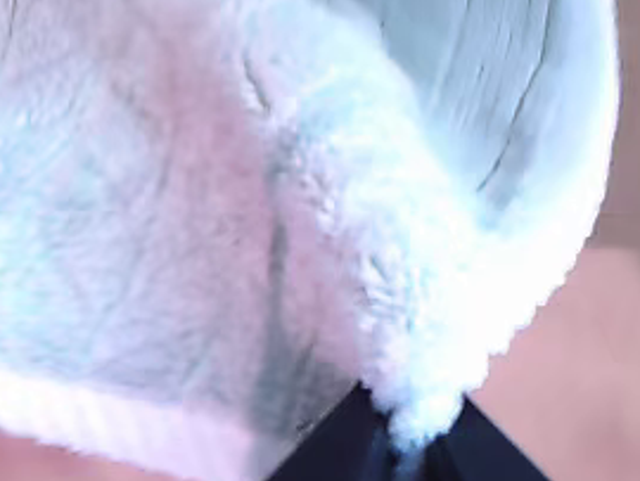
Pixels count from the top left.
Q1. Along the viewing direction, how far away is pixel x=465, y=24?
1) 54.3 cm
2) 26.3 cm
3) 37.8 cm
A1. 2)

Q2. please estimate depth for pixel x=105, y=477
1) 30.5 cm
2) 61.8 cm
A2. 1)

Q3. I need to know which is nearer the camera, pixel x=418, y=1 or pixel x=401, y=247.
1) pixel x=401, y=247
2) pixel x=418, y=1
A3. 1)

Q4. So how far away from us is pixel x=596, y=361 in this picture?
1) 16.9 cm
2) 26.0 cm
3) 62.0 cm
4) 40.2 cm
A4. 2)

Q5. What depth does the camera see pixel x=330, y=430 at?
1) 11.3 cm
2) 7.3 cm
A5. 1)

